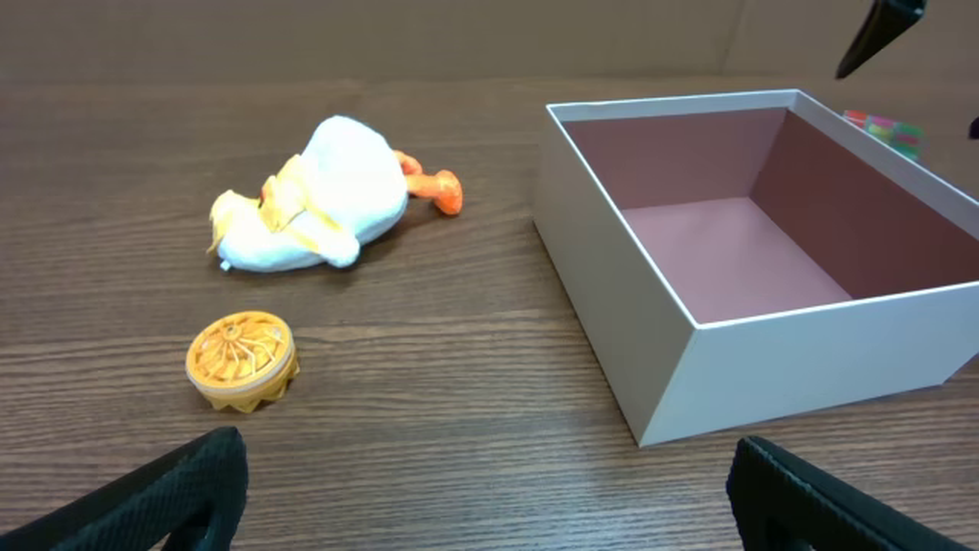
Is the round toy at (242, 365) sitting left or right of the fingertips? left
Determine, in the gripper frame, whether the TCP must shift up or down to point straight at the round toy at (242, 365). down
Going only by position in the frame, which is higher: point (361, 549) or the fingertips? the fingertips
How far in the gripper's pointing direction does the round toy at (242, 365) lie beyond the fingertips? approximately 130 millimetres
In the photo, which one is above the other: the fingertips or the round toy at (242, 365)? the round toy at (242, 365)
